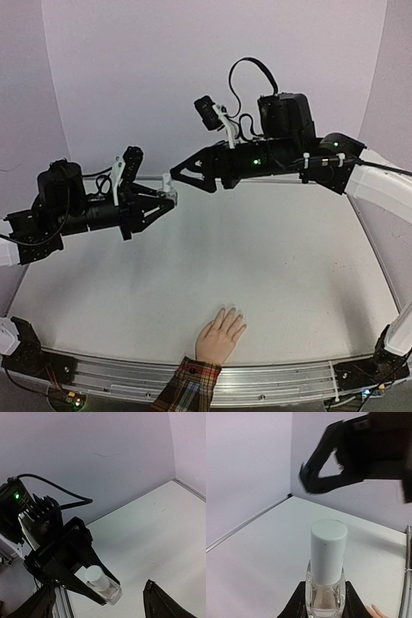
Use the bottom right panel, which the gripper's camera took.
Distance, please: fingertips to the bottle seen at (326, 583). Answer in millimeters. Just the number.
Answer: 28
